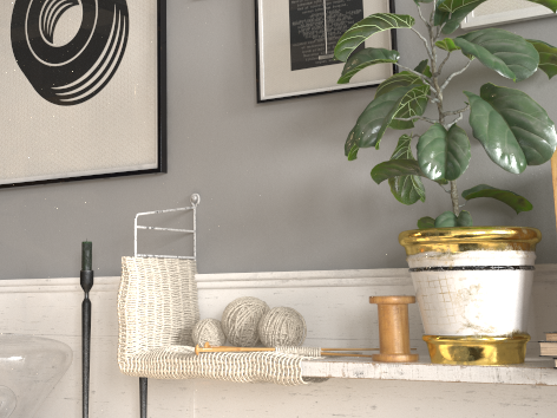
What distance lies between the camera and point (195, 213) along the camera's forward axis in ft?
9.70

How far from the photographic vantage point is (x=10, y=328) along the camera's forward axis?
10.9 ft

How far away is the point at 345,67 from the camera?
7.85ft

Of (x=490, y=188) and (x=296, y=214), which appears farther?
(x=296, y=214)

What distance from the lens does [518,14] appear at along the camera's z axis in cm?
247

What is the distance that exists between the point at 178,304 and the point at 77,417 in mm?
575

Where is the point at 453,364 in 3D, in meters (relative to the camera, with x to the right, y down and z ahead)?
(0.36, 0.31, 2.24)

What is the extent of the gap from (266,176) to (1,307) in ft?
3.47

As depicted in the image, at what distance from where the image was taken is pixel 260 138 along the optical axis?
9.40 ft

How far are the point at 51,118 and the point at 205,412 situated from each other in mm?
1035

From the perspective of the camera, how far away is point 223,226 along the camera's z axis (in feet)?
9.56

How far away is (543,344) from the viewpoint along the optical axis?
2132mm

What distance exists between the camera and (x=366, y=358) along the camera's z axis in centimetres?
249

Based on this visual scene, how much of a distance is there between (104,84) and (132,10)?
0.80ft

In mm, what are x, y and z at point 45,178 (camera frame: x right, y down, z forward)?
(-730, -91, 3248)

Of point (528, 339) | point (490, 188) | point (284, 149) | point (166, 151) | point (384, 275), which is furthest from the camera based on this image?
point (166, 151)

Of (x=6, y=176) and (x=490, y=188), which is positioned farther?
(x=6, y=176)

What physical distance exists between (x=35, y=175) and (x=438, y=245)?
1.52 m

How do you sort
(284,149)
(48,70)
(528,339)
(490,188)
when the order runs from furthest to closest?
1. (48,70)
2. (284,149)
3. (490,188)
4. (528,339)

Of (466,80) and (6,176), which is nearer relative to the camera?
(466,80)

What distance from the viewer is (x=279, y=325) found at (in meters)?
2.60

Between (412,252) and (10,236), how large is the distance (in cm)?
156

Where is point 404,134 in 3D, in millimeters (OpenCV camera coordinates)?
(313, -189, 2645)
